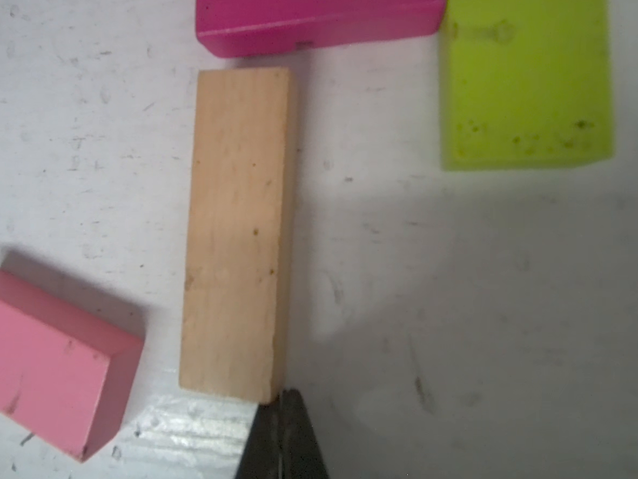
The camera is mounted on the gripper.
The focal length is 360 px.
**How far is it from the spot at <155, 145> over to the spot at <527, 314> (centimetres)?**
around 10.8 centimetres

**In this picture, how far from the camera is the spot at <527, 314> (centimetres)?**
around 9.4 centimetres

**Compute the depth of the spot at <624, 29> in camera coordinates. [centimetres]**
around 8.8 centimetres

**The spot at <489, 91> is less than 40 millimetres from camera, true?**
no

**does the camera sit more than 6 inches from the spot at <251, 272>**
no

